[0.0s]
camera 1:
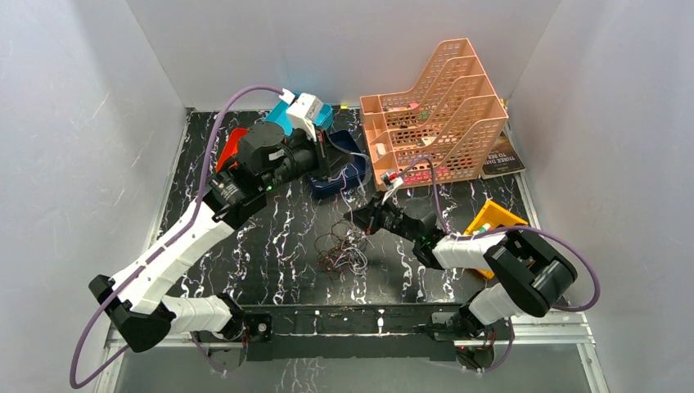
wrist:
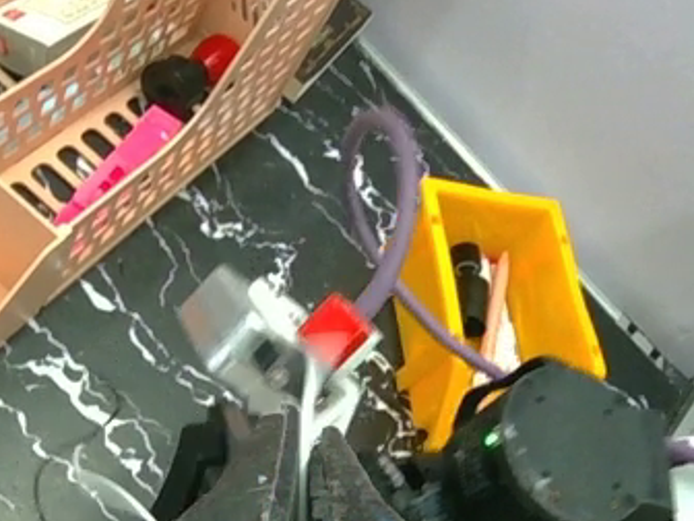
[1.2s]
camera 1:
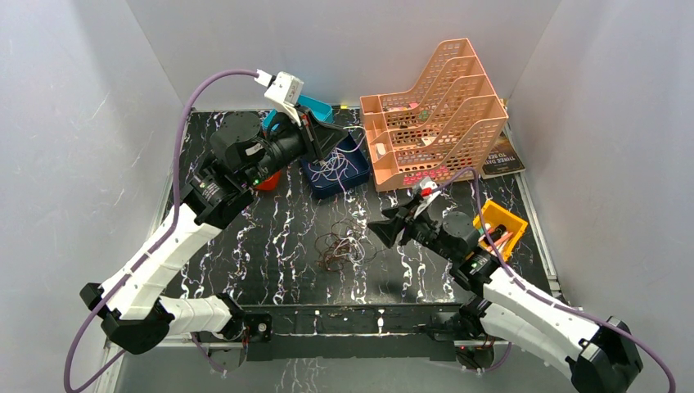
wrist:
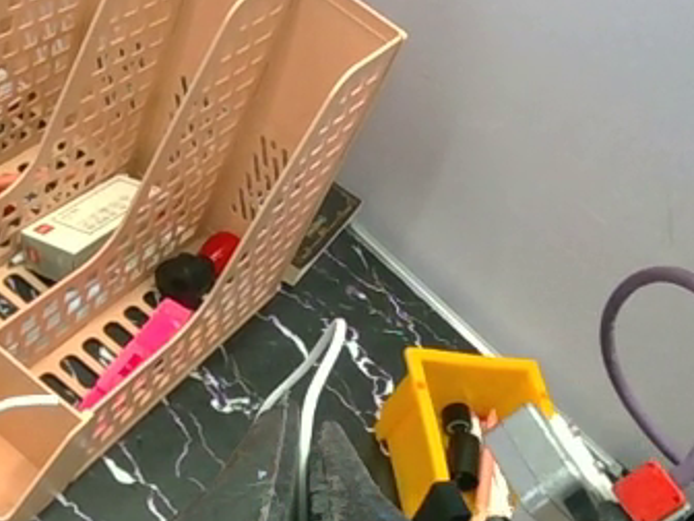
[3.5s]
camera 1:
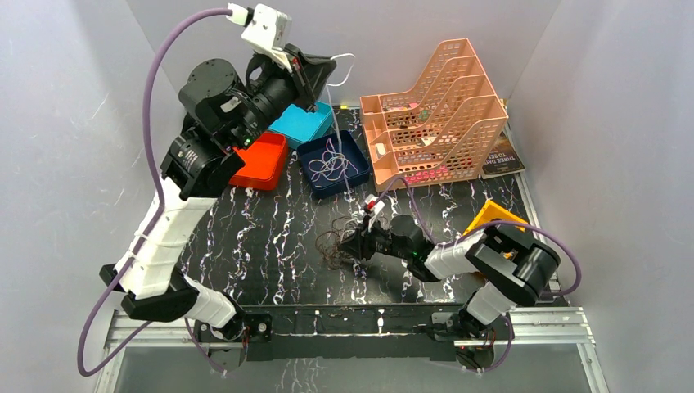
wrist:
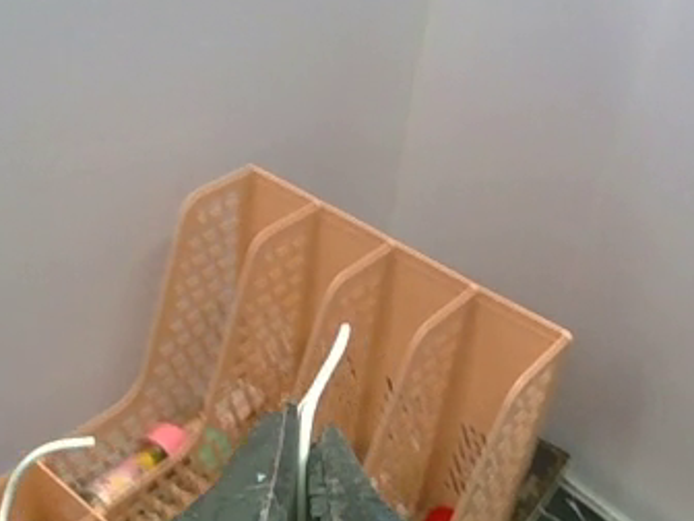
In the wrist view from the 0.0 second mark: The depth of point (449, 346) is 51 centimeters.
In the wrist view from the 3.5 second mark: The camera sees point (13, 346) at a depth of 75 centimeters.
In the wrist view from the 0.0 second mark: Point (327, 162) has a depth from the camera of 70 centimeters.
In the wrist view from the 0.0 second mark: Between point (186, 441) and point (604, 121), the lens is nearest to point (186, 441).
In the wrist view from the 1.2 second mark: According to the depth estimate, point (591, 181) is 75 centimeters from the camera.
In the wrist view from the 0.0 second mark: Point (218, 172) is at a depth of 65 centimeters.
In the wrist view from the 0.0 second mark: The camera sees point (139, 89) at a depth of 64 centimeters.
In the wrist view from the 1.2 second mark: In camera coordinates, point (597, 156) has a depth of 74 centimeters.
